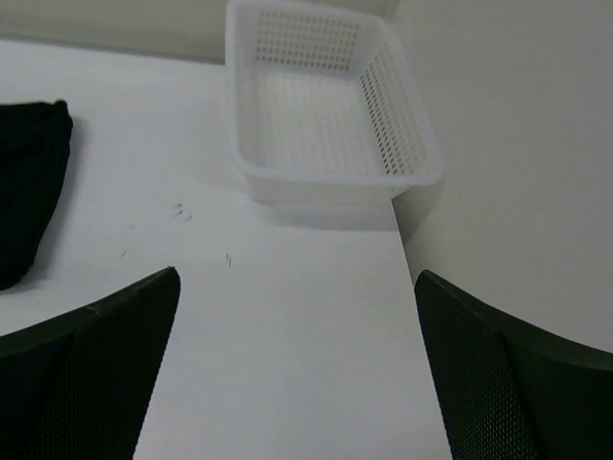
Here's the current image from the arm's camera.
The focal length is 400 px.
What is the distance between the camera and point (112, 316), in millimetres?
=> ~102 mm.
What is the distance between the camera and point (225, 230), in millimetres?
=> ~498 mm.
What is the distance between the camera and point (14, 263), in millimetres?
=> ~402 mm.
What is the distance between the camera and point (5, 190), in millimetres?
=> ~440 mm.
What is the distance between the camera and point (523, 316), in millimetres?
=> ~379 mm.
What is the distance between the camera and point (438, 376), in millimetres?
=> ~121 mm.
